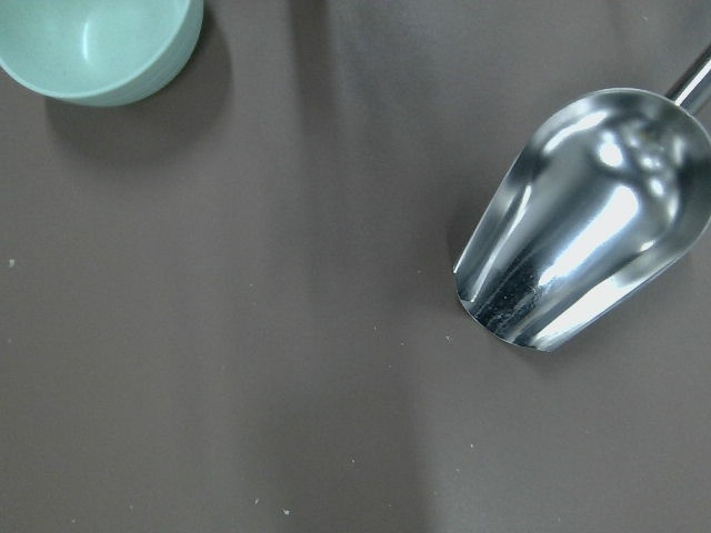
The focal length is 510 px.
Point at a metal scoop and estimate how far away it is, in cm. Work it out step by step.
Pixel: (601, 202)
Edges: (546, 121), (658, 274)
Size in the image = sqrt((658 - 546)^2 + (274 - 121)^2) = 190 px
Physical size ≈ 10.3 cm
Distance from the camera = focal length * physical size / size in the image = 510 * 10.3 / 190 = 27.6 cm
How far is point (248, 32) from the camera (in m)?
0.341
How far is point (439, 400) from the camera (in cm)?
30.6
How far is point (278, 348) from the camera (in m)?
0.321
